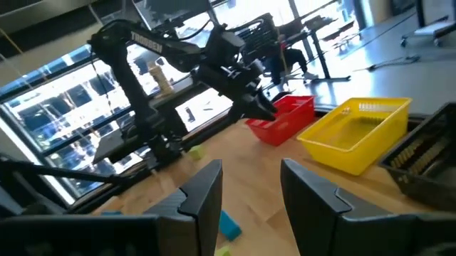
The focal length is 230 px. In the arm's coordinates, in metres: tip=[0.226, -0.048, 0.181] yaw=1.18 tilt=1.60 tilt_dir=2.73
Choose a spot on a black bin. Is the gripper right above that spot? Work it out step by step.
Black bin: pixel (420, 162)
Going straight down, the gripper lands: below the image
Offset right in the image ≈ 0.176 m
Offset up in the image ≈ 0.166 m
Image right, in the arm's axes = (cos(yaw), sin(yaw)) = (cos(1.18), sin(1.18)) = (0.381, 0.925)
Image up, in the arm's axes = (-sin(yaw), cos(yaw)) = (-0.925, 0.381)
Move = offset right × image right + offset up × image up = 0.176 × (0.381, 0.925) + 0.166 × (-0.925, 0.381) = (-0.086, 0.226) m
Target = tip + move = (0.226, -0.048) + (-0.086, 0.226) = (0.140, 0.178) m
Length of the move = √((-0.086)² + 0.226²) = 0.242 m
Lined up (within 0.02 m)? 0.242 ≥ 0.02, so no
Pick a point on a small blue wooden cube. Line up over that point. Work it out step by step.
Small blue wooden cube: pixel (230, 230)
Going straight down, the gripper lands: below the image
Offset right in the image ≈ -0.094 m
Offset up in the image ≈ 0.178 m
Image right, in the arm's axes = (cos(yaw), sin(yaw)) = (cos(1.18), sin(1.18)) = (0.381, 0.925)
Image up, in the arm's axes = (-sin(yaw), cos(yaw)) = (-0.925, 0.381)
Move = offset right × image right + offset up × image up = -0.094 × (0.381, 0.925) + 0.178 × (-0.925, 0.381) = (-0.200, -0.019) m
Target = tip + move = (0.226, -0.048) + (-0.200, -0.019) = (0.026, -0.067) m
Length of the move = √((-0.200)² + (-0.019)²) = 0.201 m
Lined up already (within 0.02 m)? 0.201 ≥ 0.02, so no
